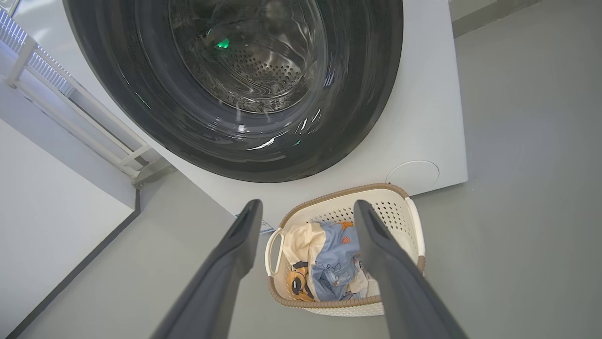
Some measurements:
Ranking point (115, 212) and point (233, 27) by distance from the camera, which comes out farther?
point (115, 212)
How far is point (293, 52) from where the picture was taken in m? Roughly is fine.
0.62
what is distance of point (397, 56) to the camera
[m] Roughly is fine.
0.28
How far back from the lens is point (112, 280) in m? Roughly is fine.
1.02
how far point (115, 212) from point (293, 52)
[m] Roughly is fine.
1.40
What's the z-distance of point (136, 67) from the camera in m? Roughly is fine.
0.37
